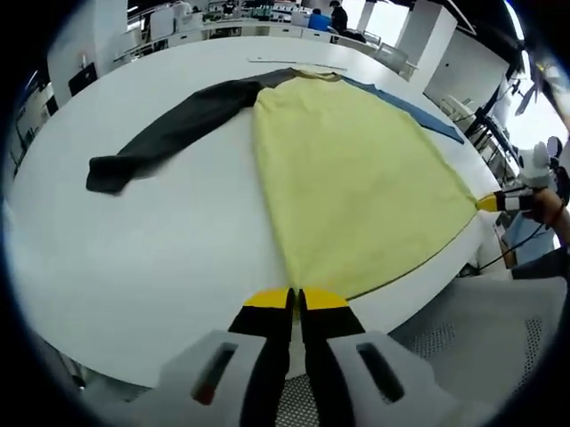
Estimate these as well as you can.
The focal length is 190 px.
1. Estimate the real-world distance between the point at (134,221) and the point at (368,257).
Straight line: 23.1cm.
2. For the point at (438,313) and the point at (426,227), whose distance to the camera is larger?
Farther: the point at (426,227)
3. distance from the point at (372,318) to the point at (226,218)?
approx 15.6cm
4. Find the depth of the point at (368,257).
About 15.8cm from the camera.
5. How far is the point at (253,221) from where the picture was taken?
16.1cm.
6. Looking at this photo, what's the depth of the point at (372,318)?
Approximately 13.2cm.
7. How far away from the viewer does the point at (226,218) sit?
Roughly 15.8cm from the viewpoint.
